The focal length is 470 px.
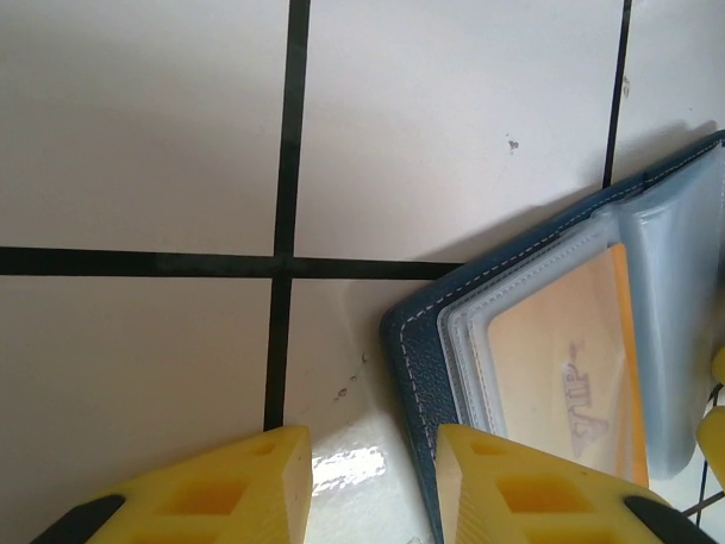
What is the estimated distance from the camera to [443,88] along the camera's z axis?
10.1cm

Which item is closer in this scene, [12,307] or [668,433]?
[12,307]

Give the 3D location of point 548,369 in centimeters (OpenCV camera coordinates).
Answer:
(4.5, 2.4, 11.4)

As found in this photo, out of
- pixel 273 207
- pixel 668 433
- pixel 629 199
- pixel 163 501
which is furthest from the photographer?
pixel 668 433

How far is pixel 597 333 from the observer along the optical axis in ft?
0.40

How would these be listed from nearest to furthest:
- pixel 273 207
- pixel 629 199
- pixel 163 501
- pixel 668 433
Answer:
pixel 163 501
pixel 273 207
pixel 629 199
pixel 668 433

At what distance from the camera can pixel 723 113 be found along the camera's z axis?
171 mm

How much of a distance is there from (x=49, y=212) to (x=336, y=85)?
52mm

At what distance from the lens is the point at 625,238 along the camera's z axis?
0.13m

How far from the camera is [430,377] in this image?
0.10m

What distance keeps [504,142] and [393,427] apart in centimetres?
7.2

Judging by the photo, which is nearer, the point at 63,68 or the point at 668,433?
the point at 63,68

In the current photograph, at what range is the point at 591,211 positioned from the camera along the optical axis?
124 millimetres

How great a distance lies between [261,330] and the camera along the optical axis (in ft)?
0.28

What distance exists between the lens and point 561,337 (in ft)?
0.38

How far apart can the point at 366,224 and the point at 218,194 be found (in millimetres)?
30

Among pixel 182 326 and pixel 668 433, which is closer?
pixel 182 326

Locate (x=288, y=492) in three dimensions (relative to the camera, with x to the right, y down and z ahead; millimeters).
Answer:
(-12, 35, 74)

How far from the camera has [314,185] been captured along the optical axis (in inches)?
3.47

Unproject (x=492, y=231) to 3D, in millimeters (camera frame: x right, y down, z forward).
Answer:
(32, -10, 114)

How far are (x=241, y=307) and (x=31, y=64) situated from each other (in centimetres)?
4.6

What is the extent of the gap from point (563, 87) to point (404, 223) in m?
0.06
